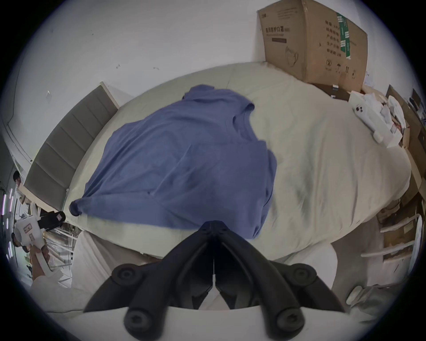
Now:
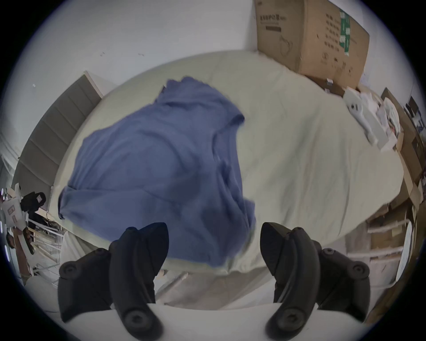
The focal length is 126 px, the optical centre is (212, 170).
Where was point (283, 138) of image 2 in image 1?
[295, 140]
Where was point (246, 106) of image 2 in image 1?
[260, 114]
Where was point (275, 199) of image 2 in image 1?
[291, 193]
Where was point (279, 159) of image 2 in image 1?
[293, 158]
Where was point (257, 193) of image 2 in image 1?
[274, 188]
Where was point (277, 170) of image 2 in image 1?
[291, 168]
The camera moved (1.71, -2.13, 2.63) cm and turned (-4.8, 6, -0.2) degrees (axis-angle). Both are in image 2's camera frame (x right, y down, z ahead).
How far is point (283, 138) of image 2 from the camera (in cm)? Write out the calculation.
Match in image 1: (295, 140)
Lens distortion: too large to triangulate
Estimated depth ≈ 22.3 cm
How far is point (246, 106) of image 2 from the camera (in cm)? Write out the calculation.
Match in image 1: (260, 114)
Lens distortion: too large to triangulate
Estimated depth ≈ 27.9 cm
